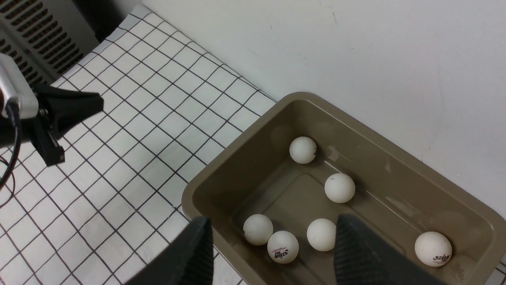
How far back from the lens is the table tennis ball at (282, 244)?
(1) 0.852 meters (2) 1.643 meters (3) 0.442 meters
3
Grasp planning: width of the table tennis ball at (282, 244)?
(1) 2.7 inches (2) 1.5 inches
2
